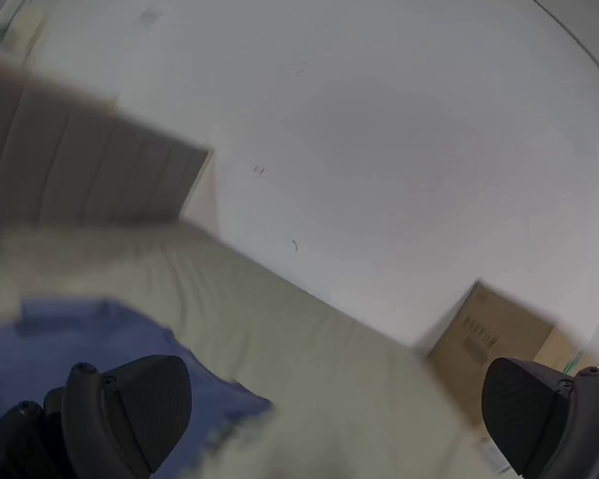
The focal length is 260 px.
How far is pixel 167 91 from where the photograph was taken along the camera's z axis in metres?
1.268

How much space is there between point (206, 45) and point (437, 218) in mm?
1613

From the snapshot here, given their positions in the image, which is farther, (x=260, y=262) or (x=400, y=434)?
(x=260, y=262)

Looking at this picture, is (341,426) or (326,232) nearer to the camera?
(341,426)

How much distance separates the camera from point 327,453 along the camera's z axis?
39.3 centimetres

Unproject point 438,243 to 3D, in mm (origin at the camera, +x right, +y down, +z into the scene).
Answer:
(681, 23, 1166)

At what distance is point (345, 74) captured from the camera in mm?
1143

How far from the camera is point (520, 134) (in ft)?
3.365

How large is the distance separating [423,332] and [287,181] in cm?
104.5

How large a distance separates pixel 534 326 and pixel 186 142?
1.549 m

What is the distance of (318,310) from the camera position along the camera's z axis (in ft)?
3.593

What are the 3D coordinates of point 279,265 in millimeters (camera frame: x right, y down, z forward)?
(-99, 127, 1280)

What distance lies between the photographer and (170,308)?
0.576m

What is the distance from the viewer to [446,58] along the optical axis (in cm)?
105.0

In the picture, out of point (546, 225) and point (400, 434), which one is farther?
point (546, 225)

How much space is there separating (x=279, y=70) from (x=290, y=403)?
4.620ft

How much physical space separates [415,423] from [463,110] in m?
1.416

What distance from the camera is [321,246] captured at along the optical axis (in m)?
1.245

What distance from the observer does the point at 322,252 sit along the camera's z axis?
1247 mm

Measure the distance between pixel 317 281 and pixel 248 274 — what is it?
0.359 meters

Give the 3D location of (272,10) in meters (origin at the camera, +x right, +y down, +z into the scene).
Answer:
(-0.211, -1.324, 1.150)
